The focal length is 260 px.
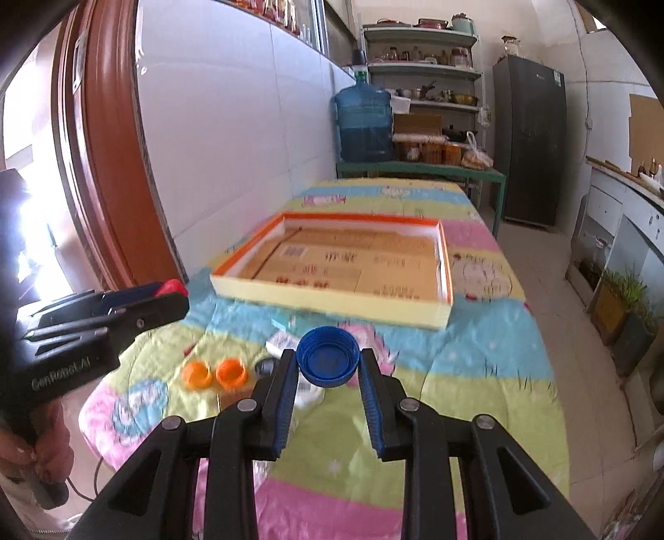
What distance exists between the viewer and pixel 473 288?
11.68 inches

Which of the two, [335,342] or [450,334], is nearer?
[335,342]

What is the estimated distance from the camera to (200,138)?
344mm

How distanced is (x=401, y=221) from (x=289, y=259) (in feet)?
0.67

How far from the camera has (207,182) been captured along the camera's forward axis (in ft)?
1.28

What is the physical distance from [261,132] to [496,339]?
24.38 inches

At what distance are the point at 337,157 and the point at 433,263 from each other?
0.98 metres

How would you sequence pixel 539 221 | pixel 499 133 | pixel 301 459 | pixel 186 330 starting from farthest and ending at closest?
pixel 539 221, pixel 499 133, pixel 186 330, pixel 301 459

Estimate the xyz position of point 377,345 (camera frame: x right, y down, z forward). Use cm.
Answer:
(4.6, 5.3, 24.0)

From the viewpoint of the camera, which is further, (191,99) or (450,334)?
(191,99)

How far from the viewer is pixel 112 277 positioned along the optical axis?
0.946 ft

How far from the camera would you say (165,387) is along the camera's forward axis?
0.21m

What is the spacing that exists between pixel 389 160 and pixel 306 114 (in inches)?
19.68

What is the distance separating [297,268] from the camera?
362 millimetres

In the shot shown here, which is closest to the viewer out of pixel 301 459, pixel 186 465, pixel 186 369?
pixel 186 465

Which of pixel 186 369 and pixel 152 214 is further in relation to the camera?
pixel 152 214

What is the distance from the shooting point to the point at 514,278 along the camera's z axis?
1.006 feet

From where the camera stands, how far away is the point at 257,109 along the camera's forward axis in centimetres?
47.7

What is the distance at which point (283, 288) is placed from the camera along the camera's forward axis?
0.28 meters

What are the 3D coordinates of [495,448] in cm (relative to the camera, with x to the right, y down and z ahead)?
(4.5, 4.3, 4.8)

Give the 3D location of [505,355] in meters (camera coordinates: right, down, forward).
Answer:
(0.179, 0.066, 0.208)

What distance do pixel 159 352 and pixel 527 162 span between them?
236.8cm

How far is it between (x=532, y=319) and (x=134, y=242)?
534mm
